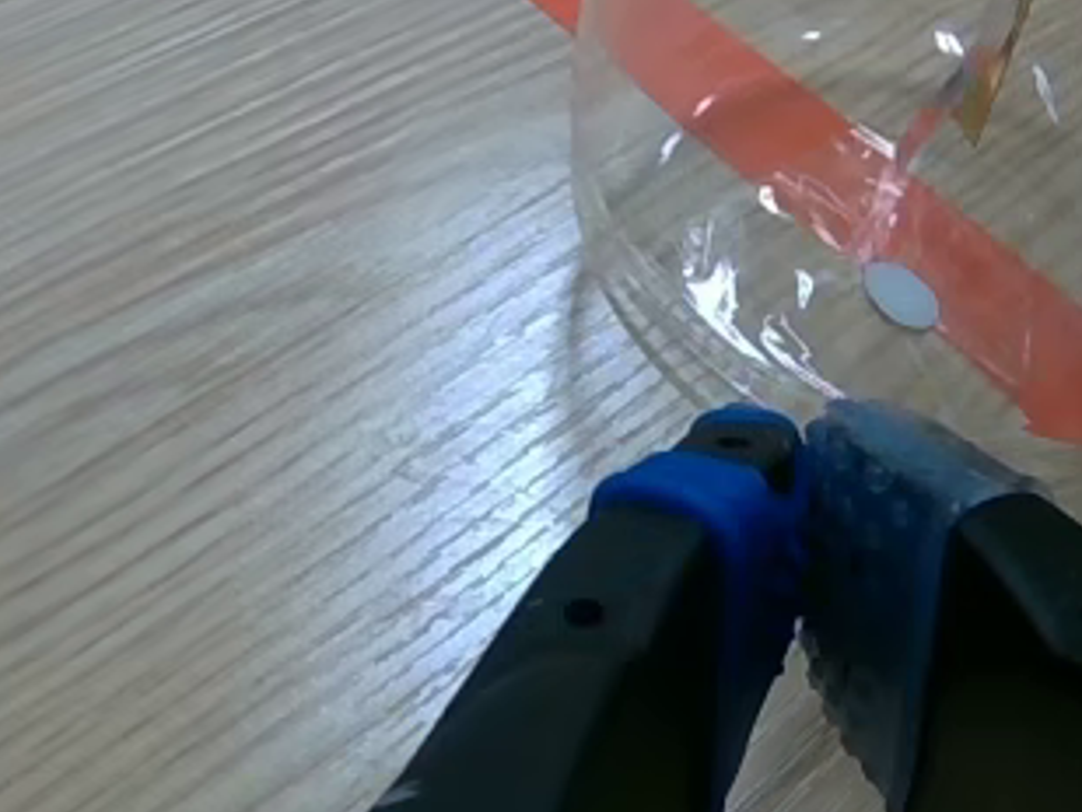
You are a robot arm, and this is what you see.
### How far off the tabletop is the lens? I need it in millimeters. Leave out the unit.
138

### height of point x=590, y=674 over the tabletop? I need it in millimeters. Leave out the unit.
58

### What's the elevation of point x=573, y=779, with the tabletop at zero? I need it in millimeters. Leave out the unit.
63

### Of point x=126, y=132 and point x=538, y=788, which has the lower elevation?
point x=126, y=132

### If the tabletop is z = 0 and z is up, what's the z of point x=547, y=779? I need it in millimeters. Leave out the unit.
64

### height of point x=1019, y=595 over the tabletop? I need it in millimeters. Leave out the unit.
57

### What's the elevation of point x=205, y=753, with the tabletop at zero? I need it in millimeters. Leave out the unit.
0

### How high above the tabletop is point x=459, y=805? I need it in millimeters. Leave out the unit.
64

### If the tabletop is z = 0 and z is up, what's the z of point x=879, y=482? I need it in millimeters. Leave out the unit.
46

